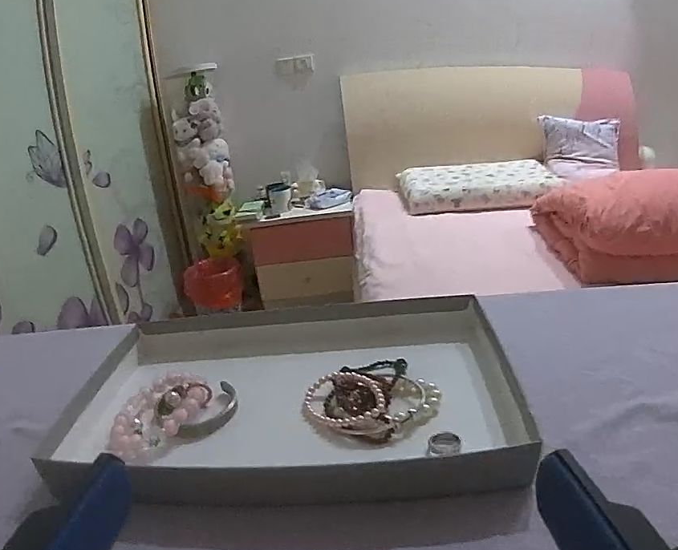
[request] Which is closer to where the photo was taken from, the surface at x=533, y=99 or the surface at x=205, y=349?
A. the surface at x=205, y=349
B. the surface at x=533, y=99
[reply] A
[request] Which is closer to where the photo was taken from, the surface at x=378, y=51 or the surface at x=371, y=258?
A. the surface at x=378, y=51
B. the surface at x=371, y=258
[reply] B
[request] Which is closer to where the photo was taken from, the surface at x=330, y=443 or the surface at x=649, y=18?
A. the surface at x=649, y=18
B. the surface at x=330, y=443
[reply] B
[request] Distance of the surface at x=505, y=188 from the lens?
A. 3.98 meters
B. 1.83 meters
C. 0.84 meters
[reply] B
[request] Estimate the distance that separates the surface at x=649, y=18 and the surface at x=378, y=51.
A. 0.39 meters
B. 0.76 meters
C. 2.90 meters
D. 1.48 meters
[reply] D
